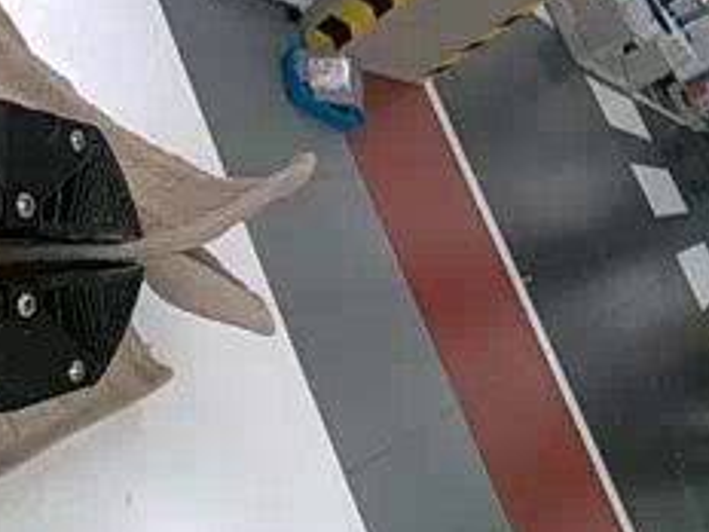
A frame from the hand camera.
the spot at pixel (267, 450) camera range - 0.418 meters
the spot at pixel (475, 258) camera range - 2.709 meters
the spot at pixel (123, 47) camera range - 0.459 meters
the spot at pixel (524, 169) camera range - 3.642 meters
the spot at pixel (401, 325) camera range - 2.093 meters
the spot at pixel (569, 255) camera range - 3.648 meters
